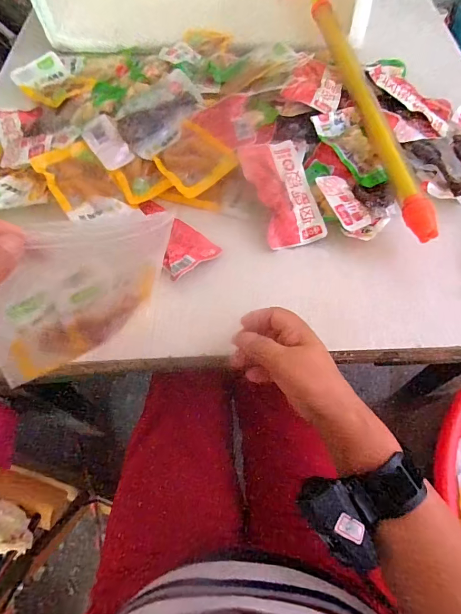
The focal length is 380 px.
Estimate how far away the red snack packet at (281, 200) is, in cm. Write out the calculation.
Edges: (264, 143), (298, 246)
Real span ≈ 13.5 cm
Span in the image = sqrt((298 - 264)^2 + (246 - 143)^2) = 108 px
Depth = focal length * real span / span in the image = 380 * 13.5 / 108 = 47.5 cm
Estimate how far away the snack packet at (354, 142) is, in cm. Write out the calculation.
Edges: (331, 112), (367, 188)
Real span ≈ 10.8 cm
Span in the image = sqrt((367 - 331)^2 + (188 - 112)^2) = 84 px
Depth = focal length * real span / span in the image = 380 * 10.8 / 84 = 48.9 cm
